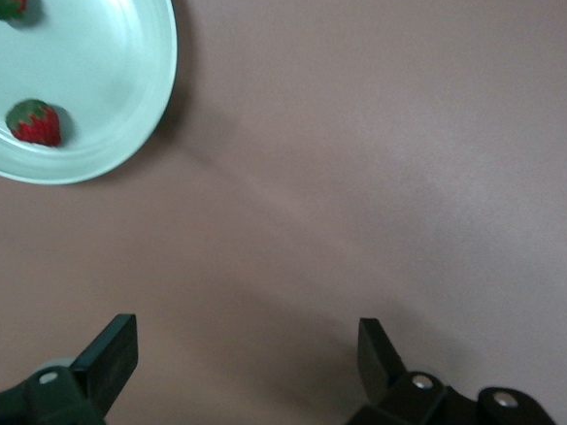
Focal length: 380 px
Is the plate seen at (104, 47) positioned less than 300 mm from the arm's fingertips?
yes
